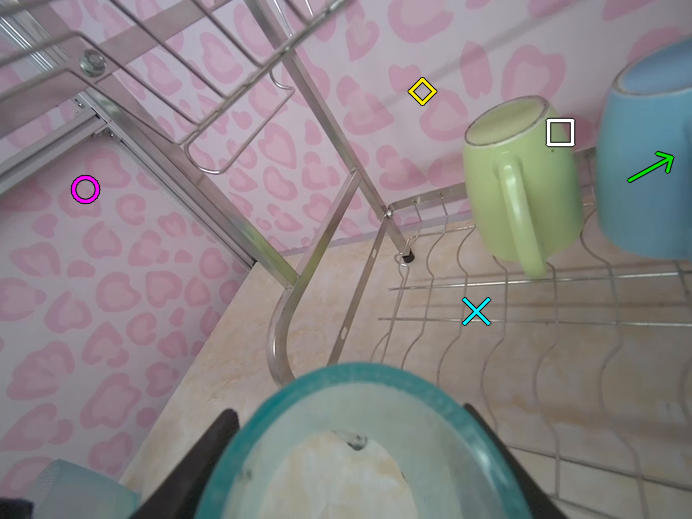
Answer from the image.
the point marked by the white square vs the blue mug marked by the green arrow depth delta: 4.1 cm
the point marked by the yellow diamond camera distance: 34.7 cm
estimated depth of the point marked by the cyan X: 30.8 cm
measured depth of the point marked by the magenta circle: 52.7 cm
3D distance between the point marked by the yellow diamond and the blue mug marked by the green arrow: 24.6 cm
